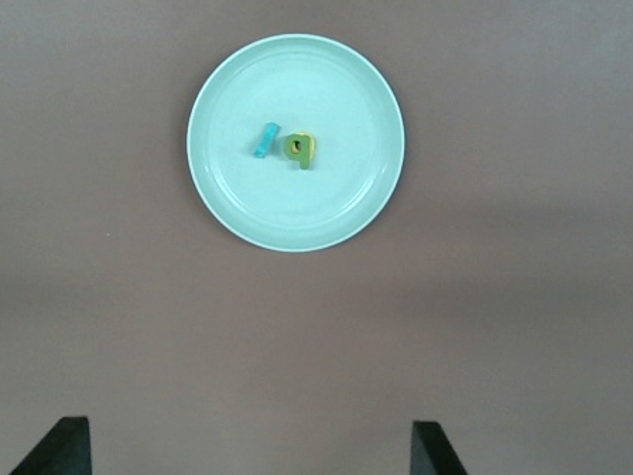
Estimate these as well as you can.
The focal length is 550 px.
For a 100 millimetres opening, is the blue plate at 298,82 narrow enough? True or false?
false

